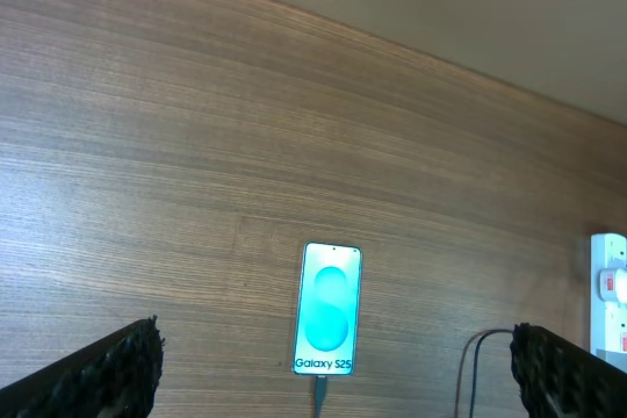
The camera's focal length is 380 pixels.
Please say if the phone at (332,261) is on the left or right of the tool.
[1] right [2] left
2

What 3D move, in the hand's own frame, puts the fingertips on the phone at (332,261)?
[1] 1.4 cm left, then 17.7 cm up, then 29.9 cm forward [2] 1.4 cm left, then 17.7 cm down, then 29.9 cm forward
2

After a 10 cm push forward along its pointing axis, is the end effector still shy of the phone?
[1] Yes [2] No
1

